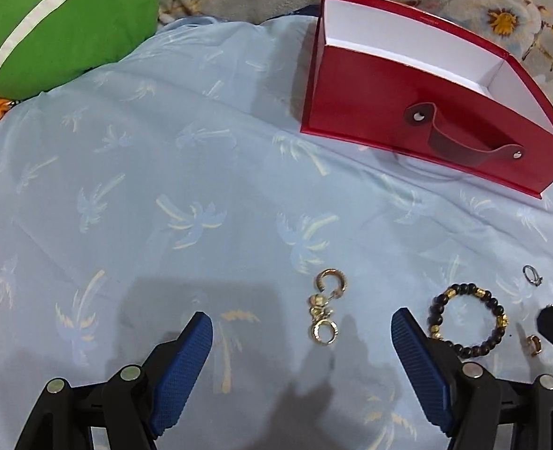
the red box seen at (418, 99) z-depth = 208 mm
estimated depth of the spot at (338, 40) = 377 mm
the red box seen at (418, 99) to the spot at (259, 420) straight line = 256 mm
the spot at (435, 241) distance from viewpoint = 194 mm
